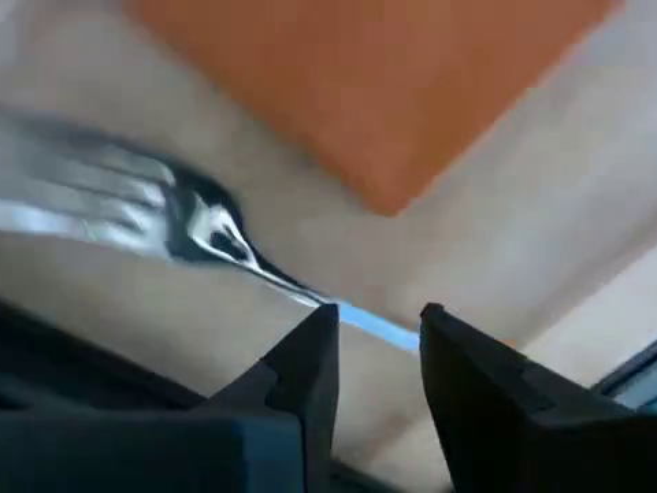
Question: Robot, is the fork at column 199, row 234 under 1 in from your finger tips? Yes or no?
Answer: No.

